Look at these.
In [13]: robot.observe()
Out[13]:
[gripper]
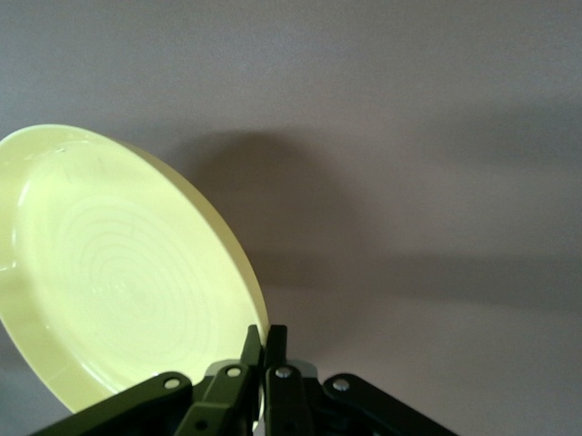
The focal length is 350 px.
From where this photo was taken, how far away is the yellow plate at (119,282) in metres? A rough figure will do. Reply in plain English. Roughly 0.18 metres.
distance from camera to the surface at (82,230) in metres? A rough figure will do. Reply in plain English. 0.18 metres from the camera.
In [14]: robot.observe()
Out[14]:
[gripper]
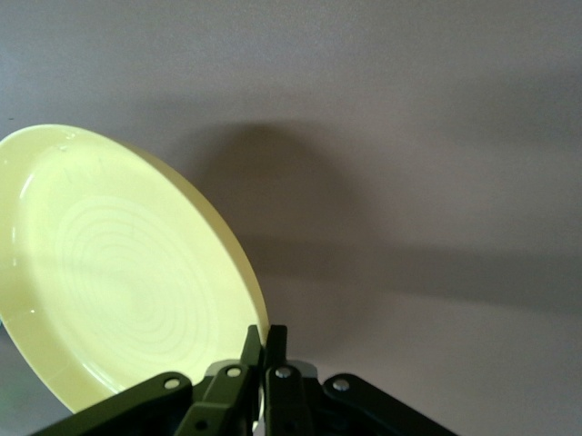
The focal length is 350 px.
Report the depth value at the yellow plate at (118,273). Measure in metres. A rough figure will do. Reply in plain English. It's 0.18 metres away.
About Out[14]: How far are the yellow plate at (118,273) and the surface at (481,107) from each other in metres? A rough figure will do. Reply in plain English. I'd say 0.20 metres.
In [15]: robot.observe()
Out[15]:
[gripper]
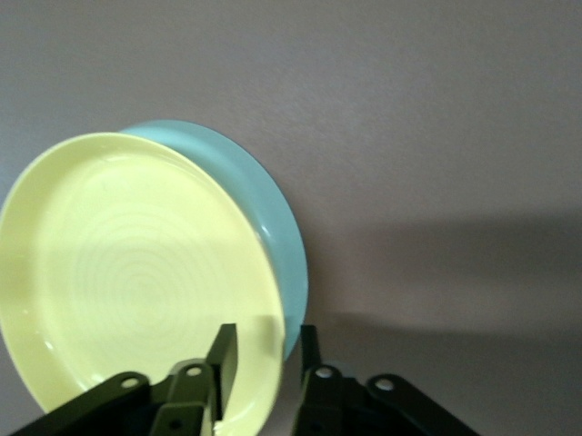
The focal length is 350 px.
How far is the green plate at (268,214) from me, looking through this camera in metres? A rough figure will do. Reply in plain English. Roughly 0.18 metres.
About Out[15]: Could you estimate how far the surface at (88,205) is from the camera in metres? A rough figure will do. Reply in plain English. That's 0.21 metres.
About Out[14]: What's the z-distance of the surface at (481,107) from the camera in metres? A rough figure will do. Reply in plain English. Roughly 0.18 metres.
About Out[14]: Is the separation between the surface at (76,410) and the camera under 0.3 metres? Yep
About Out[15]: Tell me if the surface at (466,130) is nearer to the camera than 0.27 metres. Yep
